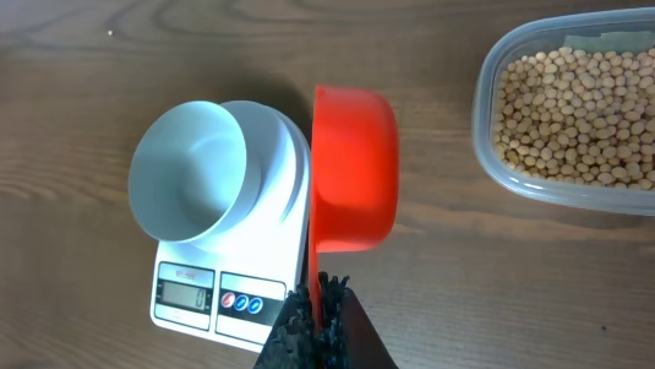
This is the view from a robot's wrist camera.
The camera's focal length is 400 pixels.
[INFO] camera depth of the red scoop at 353,164 (m): 0.099
[INFO] measured depth of the scale at 222,294 (m): 0.353
[INFO] deeper object, point 228,77 vs point 528,307: point 228,77
[INFO] point 377,34 vs point 245,163 nearer: point 245,163
